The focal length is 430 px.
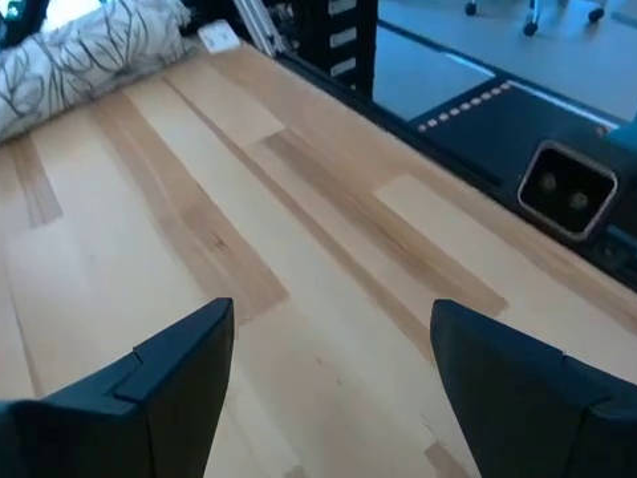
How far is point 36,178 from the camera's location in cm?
32.3

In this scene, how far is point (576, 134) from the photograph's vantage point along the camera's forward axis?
231mm

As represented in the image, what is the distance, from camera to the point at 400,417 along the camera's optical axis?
191 millimetres

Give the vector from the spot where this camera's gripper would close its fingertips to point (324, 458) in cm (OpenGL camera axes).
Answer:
(-0.2, -7.3, -7.1)

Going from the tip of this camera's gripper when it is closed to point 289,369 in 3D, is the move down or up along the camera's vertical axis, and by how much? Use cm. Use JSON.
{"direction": "down", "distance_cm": 4.3}

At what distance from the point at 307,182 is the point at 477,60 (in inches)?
83.85

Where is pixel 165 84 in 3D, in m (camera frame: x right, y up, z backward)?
(-0.151, 0.152, -0.415)

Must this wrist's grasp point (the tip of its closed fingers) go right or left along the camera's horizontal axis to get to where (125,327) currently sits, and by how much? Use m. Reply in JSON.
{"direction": "left", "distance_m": 0.110}

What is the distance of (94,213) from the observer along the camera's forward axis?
29.3cm

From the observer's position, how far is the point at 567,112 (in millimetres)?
1787

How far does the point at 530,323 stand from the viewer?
22.0 centimetres

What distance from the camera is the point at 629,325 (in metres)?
0.217

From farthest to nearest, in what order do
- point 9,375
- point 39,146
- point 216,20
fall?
point 216,20 > point 39,146 > point 9,375

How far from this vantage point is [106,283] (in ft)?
0.819

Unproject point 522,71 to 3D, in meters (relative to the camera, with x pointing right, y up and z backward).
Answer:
(0.936, 0.774, -2.028)

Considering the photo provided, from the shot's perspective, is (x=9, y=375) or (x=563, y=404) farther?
(x=9, y=375)

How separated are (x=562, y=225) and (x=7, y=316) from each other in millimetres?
318

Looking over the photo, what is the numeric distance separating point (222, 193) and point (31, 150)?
188mm

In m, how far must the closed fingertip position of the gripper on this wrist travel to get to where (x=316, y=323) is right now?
0.118

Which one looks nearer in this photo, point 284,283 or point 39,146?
point 284,283

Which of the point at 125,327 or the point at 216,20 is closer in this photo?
the point at 125,327

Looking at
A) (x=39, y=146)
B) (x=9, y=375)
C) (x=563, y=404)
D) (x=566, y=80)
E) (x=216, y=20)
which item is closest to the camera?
(x=563, y=404)

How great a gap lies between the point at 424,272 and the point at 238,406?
0.122m

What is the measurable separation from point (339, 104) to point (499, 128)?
1.564 m

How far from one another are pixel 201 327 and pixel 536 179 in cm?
22.1

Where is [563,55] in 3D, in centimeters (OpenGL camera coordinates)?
(116.2, 87.5, -210.0)

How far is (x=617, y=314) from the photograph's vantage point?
221mm
